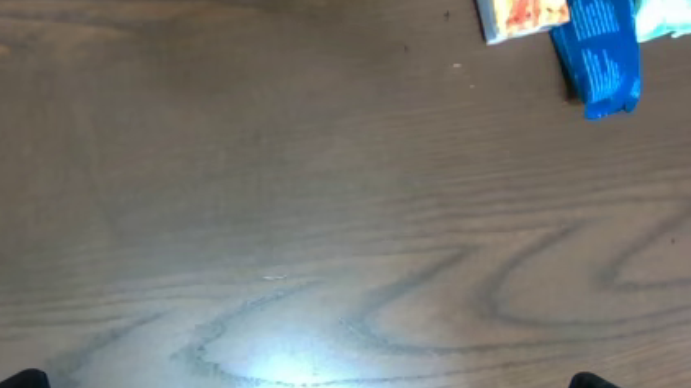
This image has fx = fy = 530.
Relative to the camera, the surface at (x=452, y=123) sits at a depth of 38.0 cm.
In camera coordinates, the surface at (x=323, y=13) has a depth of 36.2 cm.
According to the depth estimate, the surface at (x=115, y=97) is 33.3 cm from the camera.
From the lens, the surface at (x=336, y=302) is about 36.3 cm away.
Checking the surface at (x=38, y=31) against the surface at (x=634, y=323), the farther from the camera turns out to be the surface at (x=634, y=323).
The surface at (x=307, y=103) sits 35.9 cm from the camera.
